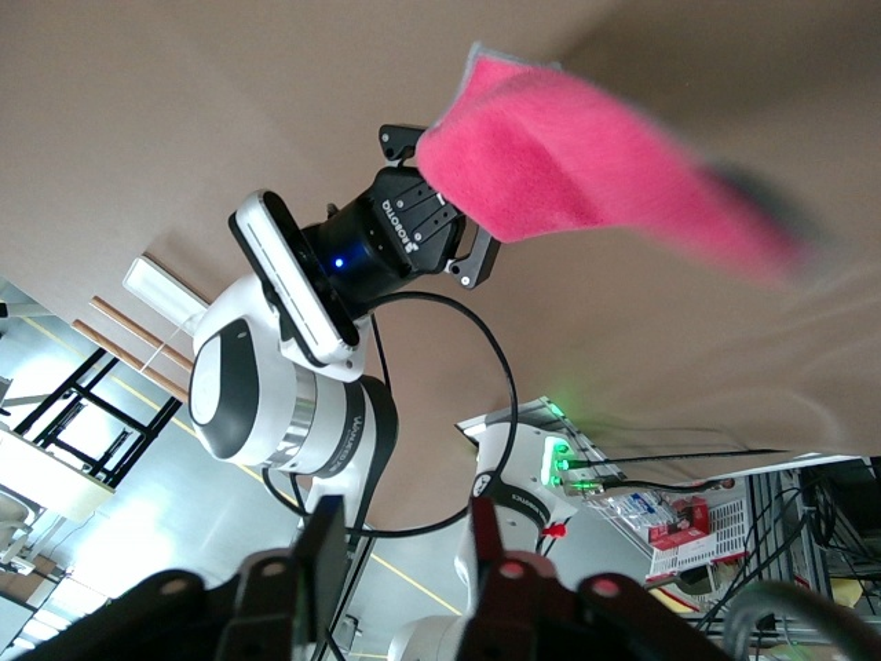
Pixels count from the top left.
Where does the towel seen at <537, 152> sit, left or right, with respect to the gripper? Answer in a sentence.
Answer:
To bring the tool in line with the towel seen at <537, 152>, nudge it right.
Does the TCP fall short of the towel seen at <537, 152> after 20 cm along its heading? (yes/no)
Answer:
No.
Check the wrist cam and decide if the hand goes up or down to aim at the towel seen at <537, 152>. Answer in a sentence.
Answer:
For the jaws to point directly at the towel seen at <537, 152>, the camera frame direction is up.
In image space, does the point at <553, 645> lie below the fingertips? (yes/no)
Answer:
Yes.
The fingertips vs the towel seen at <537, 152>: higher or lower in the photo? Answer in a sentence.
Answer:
The fingertips are lower in the photo.
